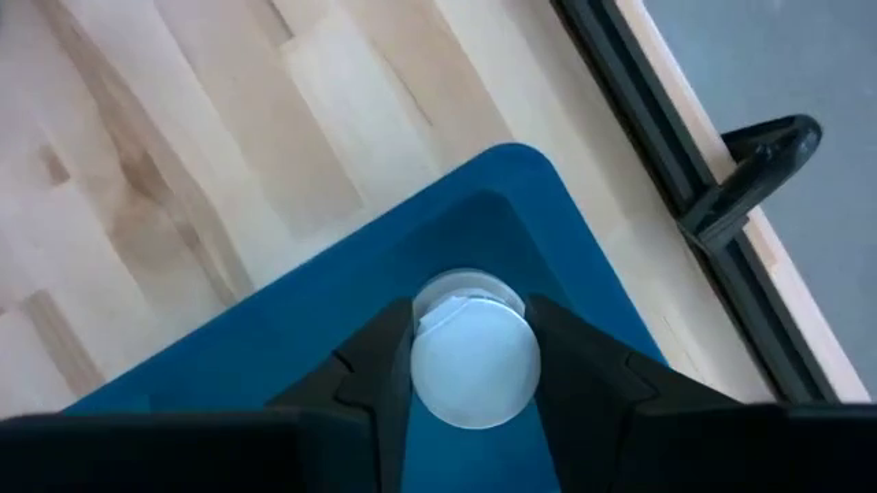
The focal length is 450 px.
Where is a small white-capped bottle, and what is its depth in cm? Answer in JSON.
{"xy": [474, 358], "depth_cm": 9.1}
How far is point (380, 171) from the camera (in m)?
0.240
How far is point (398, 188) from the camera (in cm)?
24.1
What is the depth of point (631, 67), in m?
0.221
